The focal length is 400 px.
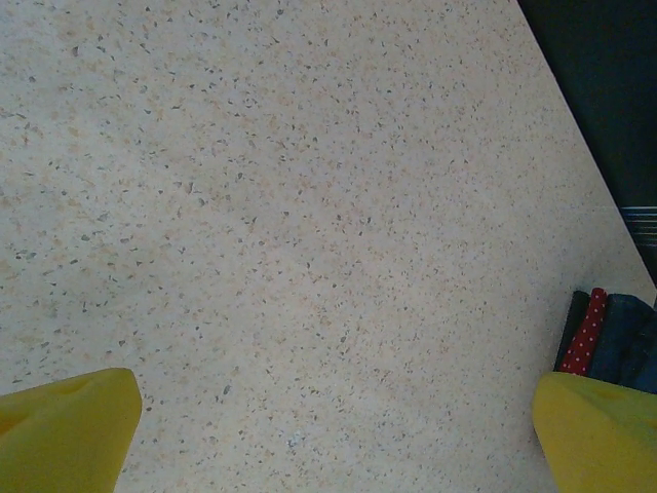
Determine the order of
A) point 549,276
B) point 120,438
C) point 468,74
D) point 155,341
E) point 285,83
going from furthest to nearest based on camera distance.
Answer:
point 549,276, point 468,74, point 285,83, point 155,341, point 120,438

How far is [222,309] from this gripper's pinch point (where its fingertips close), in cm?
13.9

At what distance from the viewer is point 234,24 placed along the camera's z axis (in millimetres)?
210

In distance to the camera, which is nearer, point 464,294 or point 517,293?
point 464,294

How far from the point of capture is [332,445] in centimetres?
27.5

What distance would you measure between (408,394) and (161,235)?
0.228m

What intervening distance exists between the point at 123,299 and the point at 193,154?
0.258 feet

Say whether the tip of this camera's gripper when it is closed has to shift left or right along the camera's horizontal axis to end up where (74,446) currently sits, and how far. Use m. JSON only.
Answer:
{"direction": "left", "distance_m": 0.048}

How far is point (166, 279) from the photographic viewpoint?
200 millimetres

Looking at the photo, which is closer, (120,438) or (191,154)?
(120,438)

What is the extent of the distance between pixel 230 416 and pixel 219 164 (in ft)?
0.463

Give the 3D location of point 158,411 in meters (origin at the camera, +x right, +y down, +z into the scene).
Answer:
(-0.087, 0.085, 0.203)

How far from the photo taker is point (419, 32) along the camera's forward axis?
293 mm

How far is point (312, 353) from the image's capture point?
0.848 ft

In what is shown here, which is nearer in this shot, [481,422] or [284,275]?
[284,275]

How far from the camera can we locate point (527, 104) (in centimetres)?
39.2

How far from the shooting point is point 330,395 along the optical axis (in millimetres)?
270

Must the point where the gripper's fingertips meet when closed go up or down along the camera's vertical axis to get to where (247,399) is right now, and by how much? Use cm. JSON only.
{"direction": "down", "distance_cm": 5.5}

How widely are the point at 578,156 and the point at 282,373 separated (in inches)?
17.24

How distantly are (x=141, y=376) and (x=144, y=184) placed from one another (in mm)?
94

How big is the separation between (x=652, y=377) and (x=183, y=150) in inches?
19.95

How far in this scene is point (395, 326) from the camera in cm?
30.3

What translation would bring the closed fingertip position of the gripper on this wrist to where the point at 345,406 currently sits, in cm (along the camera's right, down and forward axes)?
(1.1, 7.8, 18.7)

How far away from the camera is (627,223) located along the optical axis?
0.595m

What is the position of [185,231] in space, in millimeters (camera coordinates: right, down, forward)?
(-73, -7, 204)

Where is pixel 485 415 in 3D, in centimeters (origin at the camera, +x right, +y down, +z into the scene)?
(15.5, 16.8, 39.3)

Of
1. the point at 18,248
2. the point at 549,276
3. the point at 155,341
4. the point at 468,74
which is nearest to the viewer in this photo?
the point at 18,248
